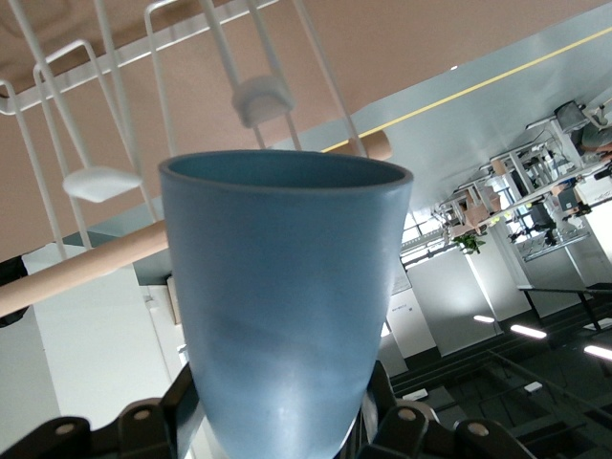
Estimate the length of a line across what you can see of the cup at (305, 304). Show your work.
True size ≈ 6.4 cm
Edges: (180, 304), (387, 304)
Apparent size = 387 - 180 = 207 px
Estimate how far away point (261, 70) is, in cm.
35.6
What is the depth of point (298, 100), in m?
0.44
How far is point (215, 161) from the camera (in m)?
0.13
